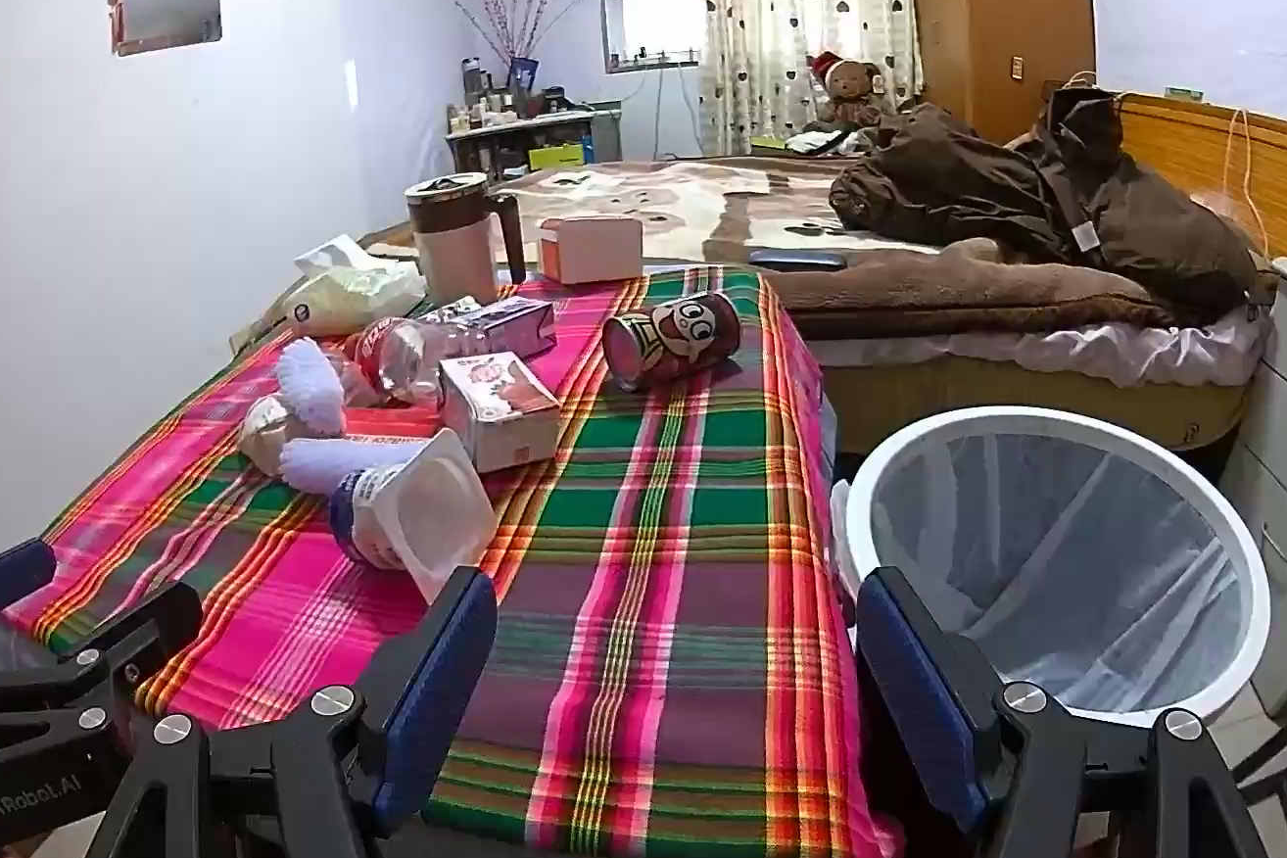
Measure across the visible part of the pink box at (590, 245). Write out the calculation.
Real size ≈ 6.4 cm
Endpoints: (590, 217), (592, 281)
Apparent size = √((592 − 590)² + (281 − 217)²) = 64 px
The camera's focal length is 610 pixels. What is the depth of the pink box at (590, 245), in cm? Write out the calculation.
Distance = focal length × real size ÷ apparent size = 610 × 6.4 ÷ 64 = 61.0 cm
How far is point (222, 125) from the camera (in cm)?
115.4
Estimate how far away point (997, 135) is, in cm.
169.8
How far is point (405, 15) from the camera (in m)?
1.843
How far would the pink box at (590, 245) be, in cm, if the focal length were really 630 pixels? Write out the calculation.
Distance = focal length × real size ÷ apparent size = 630 × 6.4 ÷ 64 = 63.0 cm
